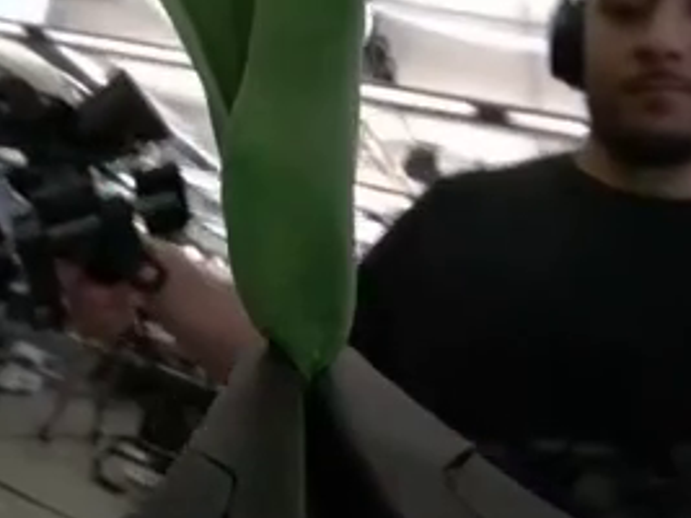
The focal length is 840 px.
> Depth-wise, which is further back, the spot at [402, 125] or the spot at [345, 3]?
spot at [402, 125]
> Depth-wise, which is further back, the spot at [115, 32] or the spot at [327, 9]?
spot at [115, 32]
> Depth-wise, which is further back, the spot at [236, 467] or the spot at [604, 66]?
spot at [604, 66]
